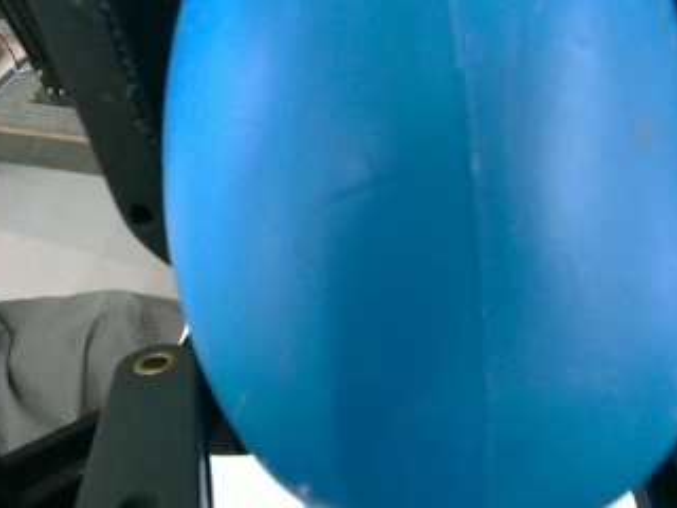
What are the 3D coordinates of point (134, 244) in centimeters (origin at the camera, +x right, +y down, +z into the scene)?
(-49.3, -2.3, 112.5)

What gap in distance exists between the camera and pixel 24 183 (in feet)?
4.112

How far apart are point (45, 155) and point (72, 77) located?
1518mm

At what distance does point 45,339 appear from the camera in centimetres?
35.8

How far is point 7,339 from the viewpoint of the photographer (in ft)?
1.197

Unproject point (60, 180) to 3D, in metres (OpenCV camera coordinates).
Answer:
(-0.750, -0.197, 1.258)

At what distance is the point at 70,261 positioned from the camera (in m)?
1.103

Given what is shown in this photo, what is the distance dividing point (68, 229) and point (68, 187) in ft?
0.506

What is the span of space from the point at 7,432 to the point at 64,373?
4.8cm

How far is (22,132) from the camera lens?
1.346 metres

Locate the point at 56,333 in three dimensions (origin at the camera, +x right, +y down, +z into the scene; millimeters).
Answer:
(-219, 61, 361)

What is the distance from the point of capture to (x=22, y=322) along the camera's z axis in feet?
1.253

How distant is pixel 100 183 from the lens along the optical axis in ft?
4.095

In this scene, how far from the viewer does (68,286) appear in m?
1.062

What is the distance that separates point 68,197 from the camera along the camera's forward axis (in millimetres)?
1219

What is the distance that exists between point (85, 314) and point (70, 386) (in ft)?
0.199
